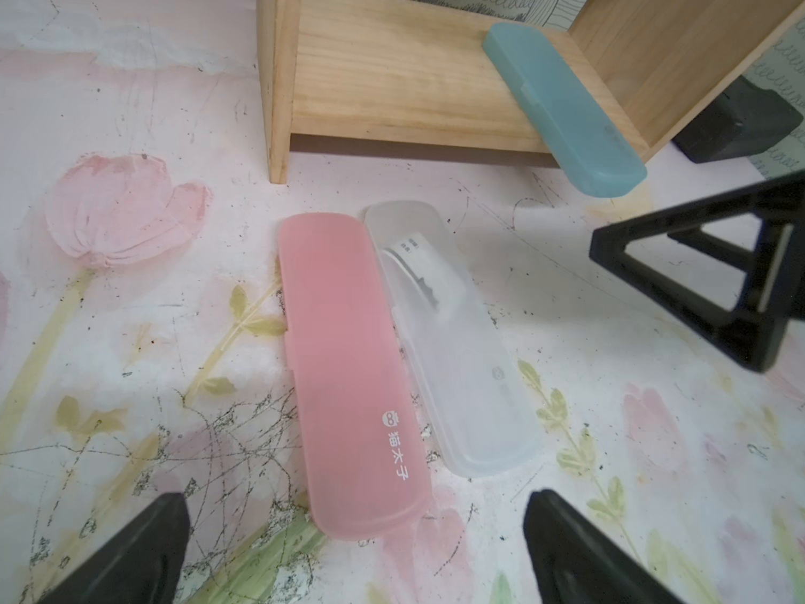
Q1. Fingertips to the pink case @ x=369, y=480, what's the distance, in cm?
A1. ~12.2 centimetres.

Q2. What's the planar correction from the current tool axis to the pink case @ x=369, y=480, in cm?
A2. Right: 0.7 centimetres, then down: 9.0 centimetres.

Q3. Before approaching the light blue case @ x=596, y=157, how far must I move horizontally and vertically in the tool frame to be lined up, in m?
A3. Right: 0.207 metres, then up: 0.057 metres.

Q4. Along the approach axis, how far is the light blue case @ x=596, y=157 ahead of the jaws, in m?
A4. ~0.268 metres.

